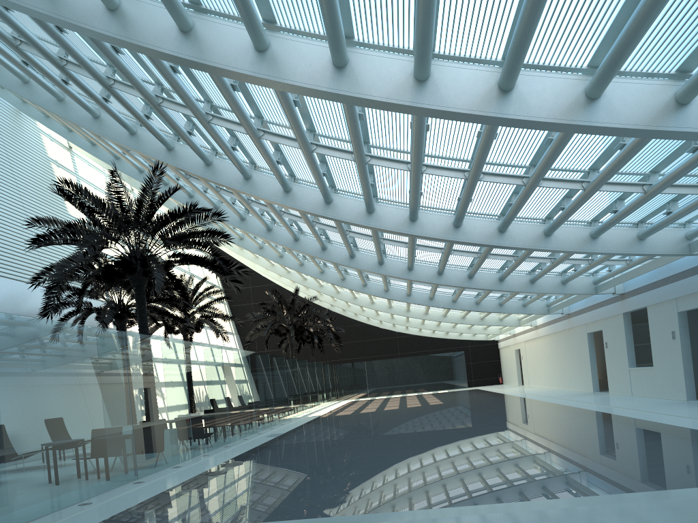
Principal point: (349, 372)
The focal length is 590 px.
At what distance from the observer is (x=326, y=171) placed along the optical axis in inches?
480

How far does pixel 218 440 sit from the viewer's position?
15.1m

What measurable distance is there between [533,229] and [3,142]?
749 inches

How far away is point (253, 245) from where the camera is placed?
25637mm

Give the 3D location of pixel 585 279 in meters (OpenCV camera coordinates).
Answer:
(7.36, -2.87, 18.46)

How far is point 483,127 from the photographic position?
8.30 meters

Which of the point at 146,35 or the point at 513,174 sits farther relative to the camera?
the point at 513,174

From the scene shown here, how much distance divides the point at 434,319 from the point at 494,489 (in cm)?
2464

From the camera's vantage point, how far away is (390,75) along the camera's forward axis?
6.81 metres

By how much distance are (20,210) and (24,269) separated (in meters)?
2.48

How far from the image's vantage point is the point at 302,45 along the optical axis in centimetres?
691

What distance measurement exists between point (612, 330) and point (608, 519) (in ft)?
53.8

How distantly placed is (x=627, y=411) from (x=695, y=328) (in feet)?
12.9

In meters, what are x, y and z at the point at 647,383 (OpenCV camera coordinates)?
(8.72, 0.34, 17.33)

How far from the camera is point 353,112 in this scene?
804 cm

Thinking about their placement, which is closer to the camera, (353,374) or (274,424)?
(274,424)

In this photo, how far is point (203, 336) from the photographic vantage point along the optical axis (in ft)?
119

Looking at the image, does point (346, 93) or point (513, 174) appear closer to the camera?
point (346, 93)

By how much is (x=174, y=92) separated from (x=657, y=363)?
13.9 m

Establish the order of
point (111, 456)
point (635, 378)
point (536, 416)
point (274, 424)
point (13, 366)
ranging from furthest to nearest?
point (274, 424)
point (635, 378)
point (536, 416)
point (111, 456)
point (13, 366)

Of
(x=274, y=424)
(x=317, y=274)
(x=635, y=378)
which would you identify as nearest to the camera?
(x=635, y=378)

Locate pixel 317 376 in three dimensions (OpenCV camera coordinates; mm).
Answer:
(-1784, 240, 33452)

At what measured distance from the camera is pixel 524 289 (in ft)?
61.1
